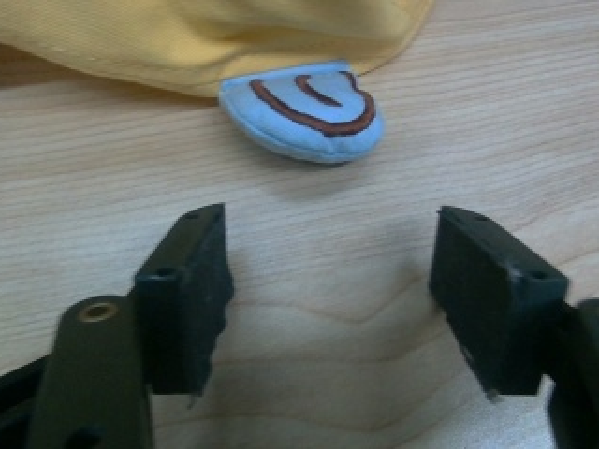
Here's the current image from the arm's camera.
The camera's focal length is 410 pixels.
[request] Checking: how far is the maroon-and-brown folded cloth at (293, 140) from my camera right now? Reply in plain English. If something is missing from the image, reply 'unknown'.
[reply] unknown
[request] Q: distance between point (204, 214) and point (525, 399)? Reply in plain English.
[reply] Roughly 0.087 metres in a straight line.
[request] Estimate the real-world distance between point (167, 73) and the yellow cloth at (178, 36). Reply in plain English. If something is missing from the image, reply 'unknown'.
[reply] Roughly 0.011 metres.
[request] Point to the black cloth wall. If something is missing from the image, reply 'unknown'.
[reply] unknown
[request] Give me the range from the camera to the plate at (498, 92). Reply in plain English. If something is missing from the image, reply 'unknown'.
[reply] unknown
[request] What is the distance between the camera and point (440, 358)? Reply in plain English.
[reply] Roughly 0.100 metres from the viewpoint.
